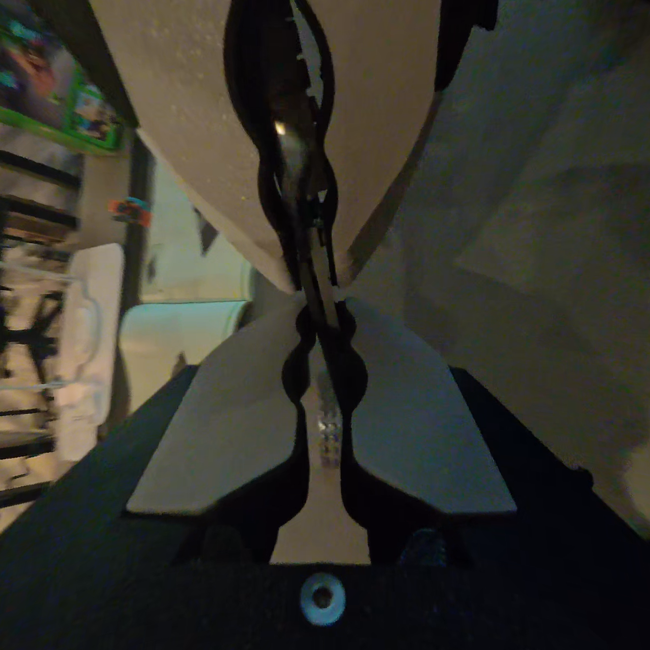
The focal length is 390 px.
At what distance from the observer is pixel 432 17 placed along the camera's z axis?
7.3cm

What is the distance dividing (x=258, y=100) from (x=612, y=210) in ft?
0.58

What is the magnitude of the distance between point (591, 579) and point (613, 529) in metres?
0.01

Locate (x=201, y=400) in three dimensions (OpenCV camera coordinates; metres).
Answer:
(-0.027, 0.016, 0.084)

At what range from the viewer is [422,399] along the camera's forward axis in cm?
8.5

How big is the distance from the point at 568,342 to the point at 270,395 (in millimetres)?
166

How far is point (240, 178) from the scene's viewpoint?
0.294 feet

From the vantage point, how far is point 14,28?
0.42m

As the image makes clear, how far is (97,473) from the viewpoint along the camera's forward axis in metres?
0.07

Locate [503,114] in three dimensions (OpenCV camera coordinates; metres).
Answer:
(0.099, -0.116, 0.217)

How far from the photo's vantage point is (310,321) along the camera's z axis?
0.394 ft

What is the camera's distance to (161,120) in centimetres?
8.2

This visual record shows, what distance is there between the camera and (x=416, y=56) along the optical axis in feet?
0.25

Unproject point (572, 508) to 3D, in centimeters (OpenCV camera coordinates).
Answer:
(4.1, 3.0, 6.4)

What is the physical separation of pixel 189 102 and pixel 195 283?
310 mm

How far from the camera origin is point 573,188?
0.19 m
